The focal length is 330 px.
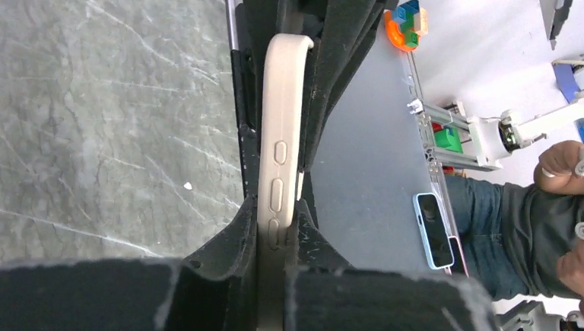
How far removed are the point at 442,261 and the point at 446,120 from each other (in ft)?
1.29

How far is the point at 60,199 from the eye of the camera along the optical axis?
0.29 meters

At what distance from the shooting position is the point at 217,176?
0.40 m

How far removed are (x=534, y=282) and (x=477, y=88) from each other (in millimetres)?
1451

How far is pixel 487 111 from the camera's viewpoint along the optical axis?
210.3 cm

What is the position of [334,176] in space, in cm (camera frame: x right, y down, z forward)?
(7.0, 1.7, 53.1)

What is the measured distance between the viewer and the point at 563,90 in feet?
6.00

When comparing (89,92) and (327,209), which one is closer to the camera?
(89,92)

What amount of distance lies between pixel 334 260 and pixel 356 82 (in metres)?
0.62

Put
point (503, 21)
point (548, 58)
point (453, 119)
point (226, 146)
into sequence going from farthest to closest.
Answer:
point (548, 58), point (503, 21), point (453, 119), point (226, 146)

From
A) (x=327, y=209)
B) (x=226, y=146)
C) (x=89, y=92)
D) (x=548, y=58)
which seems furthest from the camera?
(x=548, y=58)

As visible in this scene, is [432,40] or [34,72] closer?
[34,72]

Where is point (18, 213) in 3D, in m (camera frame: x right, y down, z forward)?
(-0.224, 0.039, 0.266)

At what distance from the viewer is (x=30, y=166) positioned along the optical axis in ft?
0.92

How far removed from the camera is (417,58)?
154.2 centimetres

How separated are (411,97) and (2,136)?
768 millimetres

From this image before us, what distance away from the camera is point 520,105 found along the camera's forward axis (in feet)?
6.52

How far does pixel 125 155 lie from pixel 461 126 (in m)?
0.89

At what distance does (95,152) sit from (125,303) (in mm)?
333

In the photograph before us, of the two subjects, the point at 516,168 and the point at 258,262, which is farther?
the point at 516,168

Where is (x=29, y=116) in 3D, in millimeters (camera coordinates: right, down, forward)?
(-234, -43, 288)

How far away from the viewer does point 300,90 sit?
0.10 m

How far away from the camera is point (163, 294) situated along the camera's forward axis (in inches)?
1.28
